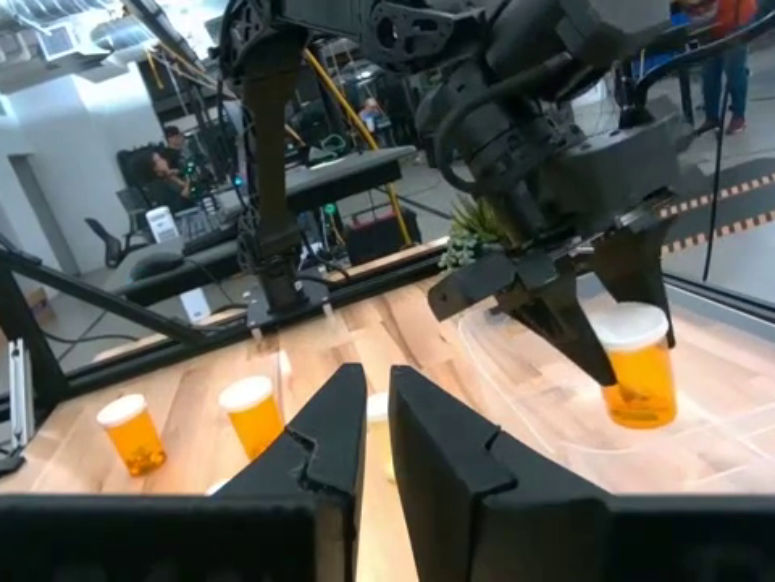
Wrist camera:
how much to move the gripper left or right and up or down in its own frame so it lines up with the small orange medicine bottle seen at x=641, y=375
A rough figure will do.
Right by 7 inches, down by 4 inches.

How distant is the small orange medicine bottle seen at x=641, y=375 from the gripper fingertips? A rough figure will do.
10 inches.

